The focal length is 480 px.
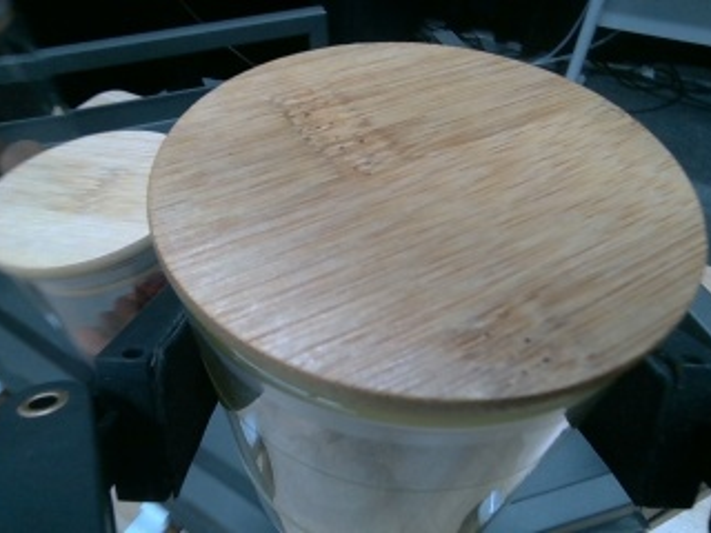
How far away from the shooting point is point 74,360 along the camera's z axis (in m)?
0.205

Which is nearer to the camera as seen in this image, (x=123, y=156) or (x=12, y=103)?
(x=123, y=156)

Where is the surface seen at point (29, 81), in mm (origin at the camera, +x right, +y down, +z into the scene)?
(-129, -74, 187)

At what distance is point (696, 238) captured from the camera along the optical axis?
0.062 metres

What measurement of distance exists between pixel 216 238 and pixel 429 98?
0.044 metres

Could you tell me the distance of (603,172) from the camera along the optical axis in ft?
0.230

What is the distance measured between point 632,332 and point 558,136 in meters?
0.035

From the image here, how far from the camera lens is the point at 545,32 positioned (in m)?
1.750

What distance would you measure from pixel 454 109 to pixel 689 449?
0.062 meters

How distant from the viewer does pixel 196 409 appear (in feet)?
0.262

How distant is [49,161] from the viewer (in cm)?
15.8

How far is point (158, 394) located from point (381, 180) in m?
0.043

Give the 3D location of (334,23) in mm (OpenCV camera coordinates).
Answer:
(-64, -737, 1457)

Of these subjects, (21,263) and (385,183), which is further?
(21,263)

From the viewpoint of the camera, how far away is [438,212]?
0.064 m

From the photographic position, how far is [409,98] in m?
0.081

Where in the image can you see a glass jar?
(396,443)

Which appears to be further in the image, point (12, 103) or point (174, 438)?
point (12, 103)
